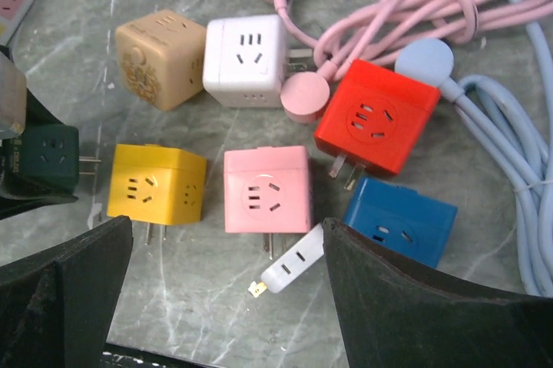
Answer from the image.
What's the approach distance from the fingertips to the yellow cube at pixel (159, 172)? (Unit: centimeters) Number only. 8.6
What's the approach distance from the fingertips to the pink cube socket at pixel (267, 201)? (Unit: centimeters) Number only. 5.5
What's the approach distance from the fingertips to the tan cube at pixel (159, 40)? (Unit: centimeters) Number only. 15.7
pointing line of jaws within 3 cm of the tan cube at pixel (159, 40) no
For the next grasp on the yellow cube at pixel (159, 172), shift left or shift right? left
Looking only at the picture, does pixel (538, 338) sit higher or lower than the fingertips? lower
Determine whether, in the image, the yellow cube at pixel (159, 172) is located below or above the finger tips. above
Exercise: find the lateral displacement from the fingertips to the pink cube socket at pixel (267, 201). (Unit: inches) 1.0 to the right
